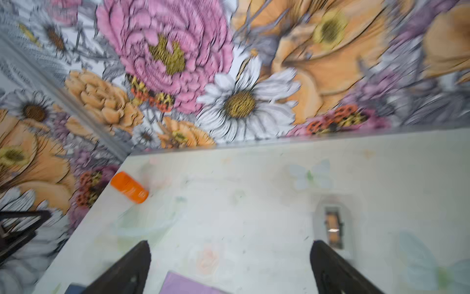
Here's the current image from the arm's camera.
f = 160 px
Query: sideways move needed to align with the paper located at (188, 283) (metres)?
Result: left by 0.090
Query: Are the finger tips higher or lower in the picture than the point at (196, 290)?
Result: higher
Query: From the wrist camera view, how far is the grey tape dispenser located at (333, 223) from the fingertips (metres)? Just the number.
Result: 0.272
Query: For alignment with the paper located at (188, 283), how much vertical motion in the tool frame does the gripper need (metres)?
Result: down by 0.304
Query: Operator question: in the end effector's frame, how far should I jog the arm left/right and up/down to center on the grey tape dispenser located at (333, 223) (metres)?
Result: right by 0.183; down by 0.142
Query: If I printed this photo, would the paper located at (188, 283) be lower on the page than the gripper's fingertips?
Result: yes
